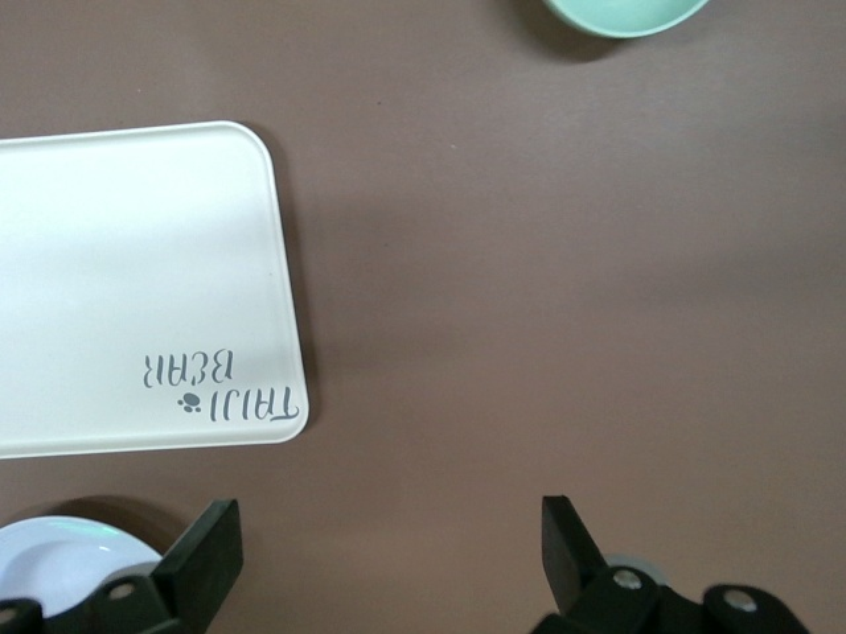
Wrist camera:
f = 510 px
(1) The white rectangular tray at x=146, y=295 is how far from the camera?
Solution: 16.7 inches
